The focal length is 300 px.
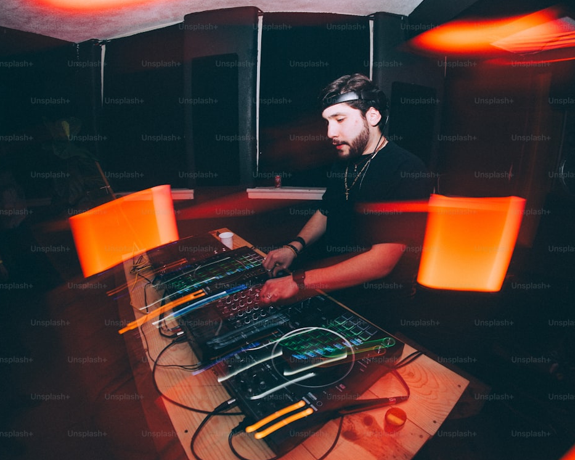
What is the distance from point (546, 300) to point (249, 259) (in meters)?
3.28

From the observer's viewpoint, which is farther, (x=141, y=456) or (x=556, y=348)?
(x=556, y=348)

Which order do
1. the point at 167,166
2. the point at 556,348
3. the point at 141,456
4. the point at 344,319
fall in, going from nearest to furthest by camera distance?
the point at 344,319 → the point at 141,456 → the point at 556,348 → the point at 167,166

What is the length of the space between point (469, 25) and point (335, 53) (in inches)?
55.6

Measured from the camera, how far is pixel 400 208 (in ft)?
5.01

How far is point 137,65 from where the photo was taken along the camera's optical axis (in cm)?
393

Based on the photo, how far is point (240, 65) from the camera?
133 inches

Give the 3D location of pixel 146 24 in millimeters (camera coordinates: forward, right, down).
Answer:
(3673, -1726, -2518)

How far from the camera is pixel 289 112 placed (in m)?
3.62

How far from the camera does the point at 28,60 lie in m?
3.92

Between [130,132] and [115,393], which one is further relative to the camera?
[130,132]

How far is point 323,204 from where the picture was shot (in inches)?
81.1

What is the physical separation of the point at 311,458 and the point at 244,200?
3221mm

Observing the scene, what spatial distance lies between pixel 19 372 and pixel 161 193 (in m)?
1.74

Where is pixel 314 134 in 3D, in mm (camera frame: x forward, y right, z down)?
(3691, 329, -1171)

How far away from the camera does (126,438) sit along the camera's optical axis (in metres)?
1.78

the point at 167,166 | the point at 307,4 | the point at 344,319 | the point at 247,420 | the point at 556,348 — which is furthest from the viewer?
the point at 167,166

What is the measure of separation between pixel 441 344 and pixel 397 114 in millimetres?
2519

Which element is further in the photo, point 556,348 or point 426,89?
point 426,89

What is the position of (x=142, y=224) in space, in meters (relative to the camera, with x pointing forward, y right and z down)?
(2.20, -1.06, -0.04)

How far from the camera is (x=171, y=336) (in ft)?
3.95

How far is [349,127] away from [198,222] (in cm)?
272

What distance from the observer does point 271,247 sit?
12.5ft
